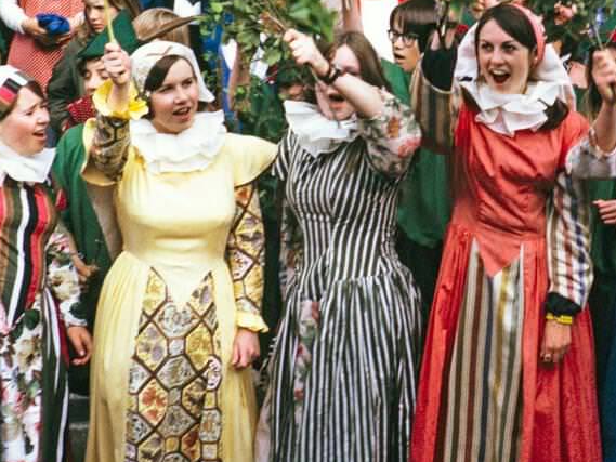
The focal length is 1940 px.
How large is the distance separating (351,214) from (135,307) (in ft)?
2.21

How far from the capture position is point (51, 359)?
5651 mm

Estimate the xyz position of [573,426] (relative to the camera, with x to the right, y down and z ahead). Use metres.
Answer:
(0.76, 0.56, 5.57)

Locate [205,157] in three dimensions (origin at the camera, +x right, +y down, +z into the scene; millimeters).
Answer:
(-297, -213, 5640)

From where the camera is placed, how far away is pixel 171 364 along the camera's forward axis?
5603 millimetres

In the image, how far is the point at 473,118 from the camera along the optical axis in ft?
18.1

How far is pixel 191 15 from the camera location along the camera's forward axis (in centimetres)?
631

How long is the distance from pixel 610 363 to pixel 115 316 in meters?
1.44

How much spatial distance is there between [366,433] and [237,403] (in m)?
0.40

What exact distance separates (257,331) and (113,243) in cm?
59

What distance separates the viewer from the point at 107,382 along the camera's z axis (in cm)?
563

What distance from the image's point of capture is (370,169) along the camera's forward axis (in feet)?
18.1

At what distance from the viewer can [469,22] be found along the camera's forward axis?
613cm

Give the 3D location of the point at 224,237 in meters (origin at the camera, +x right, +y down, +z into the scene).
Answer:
(-0.24, 0.02, 5.70)

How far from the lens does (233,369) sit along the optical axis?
5.67 m

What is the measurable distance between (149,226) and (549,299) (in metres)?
1.16

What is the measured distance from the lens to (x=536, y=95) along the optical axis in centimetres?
541

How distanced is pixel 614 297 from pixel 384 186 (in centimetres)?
77
